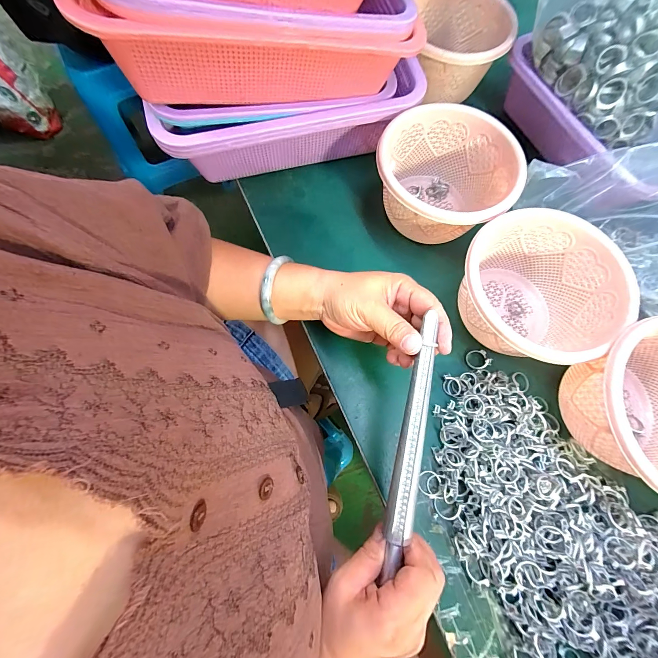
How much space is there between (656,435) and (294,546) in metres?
0.368

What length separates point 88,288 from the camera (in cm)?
16.1

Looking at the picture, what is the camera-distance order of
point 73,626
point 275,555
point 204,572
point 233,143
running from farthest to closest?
point 233,143 > point 275,555 > point 204,572 > point 73,626

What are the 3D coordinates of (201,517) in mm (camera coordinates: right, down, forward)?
(-64, 95, 153)

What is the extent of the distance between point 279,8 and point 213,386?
0.292m

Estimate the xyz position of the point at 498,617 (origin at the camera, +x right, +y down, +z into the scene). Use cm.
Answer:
(14.9, 25.4, 26.6)

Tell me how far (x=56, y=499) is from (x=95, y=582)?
0.122 ft

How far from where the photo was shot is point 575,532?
267 mm

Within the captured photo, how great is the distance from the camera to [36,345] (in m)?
0.132

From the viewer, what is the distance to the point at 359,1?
0.812 ft

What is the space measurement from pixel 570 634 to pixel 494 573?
0.066m

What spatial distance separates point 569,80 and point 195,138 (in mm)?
420

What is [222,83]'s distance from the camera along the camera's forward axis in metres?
0.281

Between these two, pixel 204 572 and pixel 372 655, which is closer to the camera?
pixel 204 572

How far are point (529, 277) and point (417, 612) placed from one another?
1.133 ft

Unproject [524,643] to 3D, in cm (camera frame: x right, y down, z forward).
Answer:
(16.4, 26.4, 25.4)

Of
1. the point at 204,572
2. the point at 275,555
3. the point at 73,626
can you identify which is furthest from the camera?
the point at 275,555

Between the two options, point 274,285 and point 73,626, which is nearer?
point 73,626

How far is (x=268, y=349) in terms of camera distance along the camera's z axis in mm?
448

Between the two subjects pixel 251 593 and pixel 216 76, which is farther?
pixel 216 76

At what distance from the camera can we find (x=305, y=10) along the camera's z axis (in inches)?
9.45

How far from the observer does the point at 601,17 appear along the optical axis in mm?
340

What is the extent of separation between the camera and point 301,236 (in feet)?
1.271
